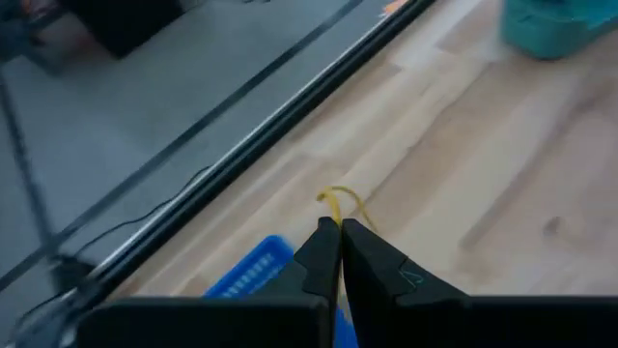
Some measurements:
Estimate the real-world distance between the point at (103, 216) and the point at (293, 49). Tell me briefly. -> Straight line: 1.31 m.
What depth does the camera see the point at (600, 44) at? Tell me briefly. -> 0.35 m from the camera.
depth of the point at (71, 48)
Tell me briefly. -> Roughly 2.38 m.
I need to know if the point at (103, 216) is closer than 3 m to the camera. Write 1 for yes and 0 for no. -> 1
